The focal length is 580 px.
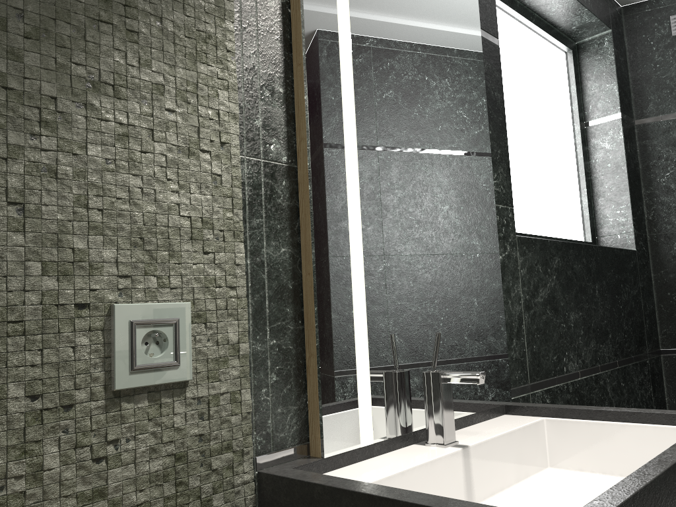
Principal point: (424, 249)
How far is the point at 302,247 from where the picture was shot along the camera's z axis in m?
1.17

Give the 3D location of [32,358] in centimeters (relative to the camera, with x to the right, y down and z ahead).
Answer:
(-54, 15, 79)

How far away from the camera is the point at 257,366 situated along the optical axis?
3.48 ft

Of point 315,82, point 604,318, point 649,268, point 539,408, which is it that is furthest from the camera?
point 649,268

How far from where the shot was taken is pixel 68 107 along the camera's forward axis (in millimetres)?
867

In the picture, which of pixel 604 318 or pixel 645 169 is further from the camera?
pixel 645 169

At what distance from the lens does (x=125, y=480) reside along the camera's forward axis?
0.86 metres

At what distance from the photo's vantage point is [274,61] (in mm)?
1181

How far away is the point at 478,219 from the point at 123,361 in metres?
0.98

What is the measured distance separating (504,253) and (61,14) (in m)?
1.25

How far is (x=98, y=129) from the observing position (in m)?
0.90

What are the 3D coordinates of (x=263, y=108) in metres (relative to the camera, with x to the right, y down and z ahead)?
(-0.32, -0.28, 1.15)

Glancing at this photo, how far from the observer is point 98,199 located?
883 millimetres

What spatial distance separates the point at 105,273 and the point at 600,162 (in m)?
2.37

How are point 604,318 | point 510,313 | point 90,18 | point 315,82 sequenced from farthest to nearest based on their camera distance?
point 604,318, point 510,313, point 315,82, point 90,18

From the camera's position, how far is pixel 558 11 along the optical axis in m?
2.57

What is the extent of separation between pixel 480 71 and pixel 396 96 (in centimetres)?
42

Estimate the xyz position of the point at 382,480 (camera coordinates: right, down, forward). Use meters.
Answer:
(-0.08, 0.41, 1.03)

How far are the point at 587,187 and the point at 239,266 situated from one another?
81.9 inches

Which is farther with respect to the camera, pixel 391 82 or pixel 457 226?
pixel 457 226

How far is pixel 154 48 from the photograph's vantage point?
98 centimetres

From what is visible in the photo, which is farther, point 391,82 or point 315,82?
point 391,82

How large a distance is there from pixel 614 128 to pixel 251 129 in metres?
2.07
